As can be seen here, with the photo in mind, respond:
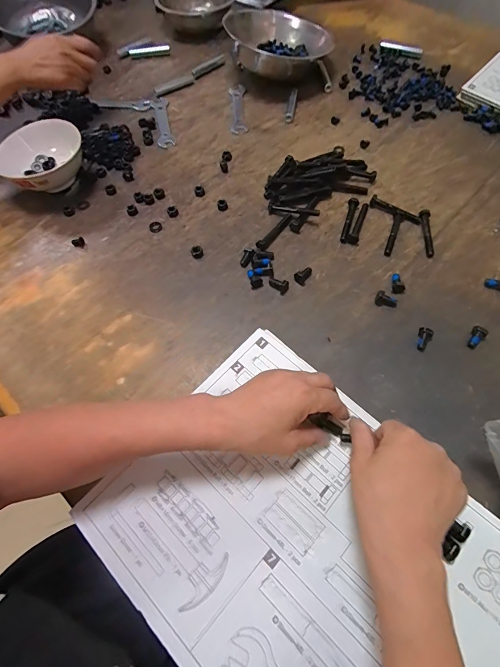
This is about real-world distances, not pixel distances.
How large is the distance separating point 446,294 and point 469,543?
11.76 inches

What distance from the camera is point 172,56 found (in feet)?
2.717

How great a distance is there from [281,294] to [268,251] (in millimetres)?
75

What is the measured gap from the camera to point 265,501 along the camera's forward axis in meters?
0.346

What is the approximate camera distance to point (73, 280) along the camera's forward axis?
1.643 ft

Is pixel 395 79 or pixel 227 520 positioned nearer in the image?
pixel 227 520

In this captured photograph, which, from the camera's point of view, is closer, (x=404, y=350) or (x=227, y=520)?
(x=227, y=520)

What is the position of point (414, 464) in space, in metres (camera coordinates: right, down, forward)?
(0.128, 0.102, 0.272)

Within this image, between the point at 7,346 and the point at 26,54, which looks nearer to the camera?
the point at 7,346

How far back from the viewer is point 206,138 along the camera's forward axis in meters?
0.653

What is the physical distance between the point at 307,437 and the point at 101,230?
441 mm

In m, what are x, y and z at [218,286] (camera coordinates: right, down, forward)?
(-0.044, -0.066, 0.491)

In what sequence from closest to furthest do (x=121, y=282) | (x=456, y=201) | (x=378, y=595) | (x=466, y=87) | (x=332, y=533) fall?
(x=378, y=595) < (x=332, y=533) < (x=121, y=282) < (x=456, y=201) < (x=466, y=87)

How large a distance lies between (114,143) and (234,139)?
21.8 centimetres

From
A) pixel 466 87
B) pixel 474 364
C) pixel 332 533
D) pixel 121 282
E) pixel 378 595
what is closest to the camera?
pixel 378 595

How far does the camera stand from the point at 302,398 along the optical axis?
0.315m

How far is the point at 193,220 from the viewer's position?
0.554 meters

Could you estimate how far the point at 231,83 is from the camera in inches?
29.35

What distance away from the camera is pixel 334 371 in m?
0.428

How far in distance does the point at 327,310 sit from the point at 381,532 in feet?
0.898

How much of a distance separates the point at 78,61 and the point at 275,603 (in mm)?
842

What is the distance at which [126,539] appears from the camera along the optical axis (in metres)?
0.333

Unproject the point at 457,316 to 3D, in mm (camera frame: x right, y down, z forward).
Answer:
(273, -23, 459)
